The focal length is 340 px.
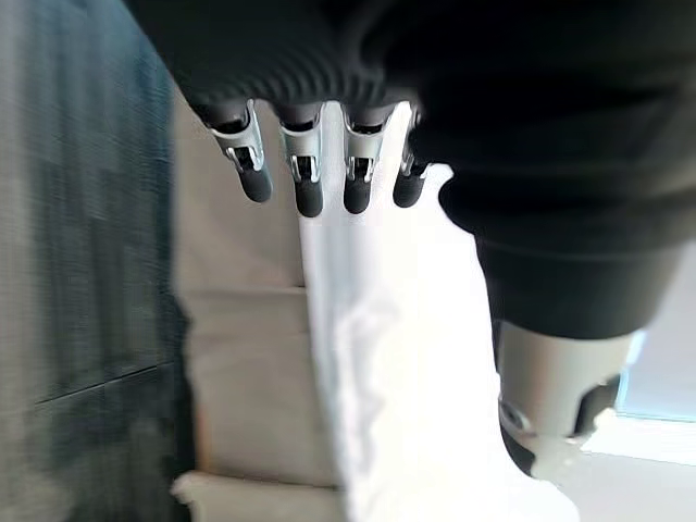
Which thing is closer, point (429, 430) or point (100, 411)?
point (429, 430)

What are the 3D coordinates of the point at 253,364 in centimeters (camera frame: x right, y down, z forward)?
(-12.3, 10.2, 41.3)

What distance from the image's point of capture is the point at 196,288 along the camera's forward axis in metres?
0.424

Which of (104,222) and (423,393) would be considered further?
(104,222)

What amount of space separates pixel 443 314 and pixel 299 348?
166 millimetres

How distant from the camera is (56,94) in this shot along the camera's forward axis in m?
0.571

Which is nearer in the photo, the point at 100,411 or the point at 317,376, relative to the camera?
the point at 317,376

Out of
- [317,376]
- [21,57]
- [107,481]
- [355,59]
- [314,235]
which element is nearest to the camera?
[355,59]

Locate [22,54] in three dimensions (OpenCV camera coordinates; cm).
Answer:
(-53.2, -36.1, 53.1)

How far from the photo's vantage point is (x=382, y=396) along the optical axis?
0.352m

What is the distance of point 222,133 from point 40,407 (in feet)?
2.159

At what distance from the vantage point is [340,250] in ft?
1.111

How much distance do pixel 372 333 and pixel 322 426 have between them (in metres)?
0.132

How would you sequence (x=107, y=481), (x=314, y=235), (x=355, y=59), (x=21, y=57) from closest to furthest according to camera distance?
(x=355, y=59), (x=314, y=235), (x=21, y=57), (x=107, y=481)

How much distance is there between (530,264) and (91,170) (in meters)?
0.777

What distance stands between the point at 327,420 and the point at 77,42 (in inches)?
30.62

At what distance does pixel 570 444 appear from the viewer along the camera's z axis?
74mm

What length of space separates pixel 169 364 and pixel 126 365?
85mm

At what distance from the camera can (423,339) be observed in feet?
1.155

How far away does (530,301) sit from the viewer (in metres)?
0.063

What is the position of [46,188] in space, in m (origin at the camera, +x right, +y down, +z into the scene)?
(-0.504, -0.150, 0.554)

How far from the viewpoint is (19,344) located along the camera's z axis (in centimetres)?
51.4

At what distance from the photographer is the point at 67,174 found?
58.3 centimetres
